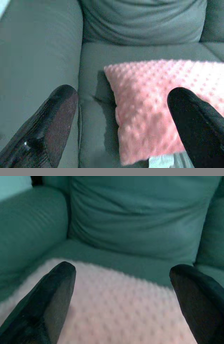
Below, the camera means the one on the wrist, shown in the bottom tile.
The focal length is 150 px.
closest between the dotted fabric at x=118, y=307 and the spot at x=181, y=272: spot at x=181, y=272
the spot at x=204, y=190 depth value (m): 0.44
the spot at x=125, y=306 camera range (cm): 24
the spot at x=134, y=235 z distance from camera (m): 0.48
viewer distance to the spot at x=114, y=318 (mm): 229
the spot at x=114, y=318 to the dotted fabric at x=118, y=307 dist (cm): 2
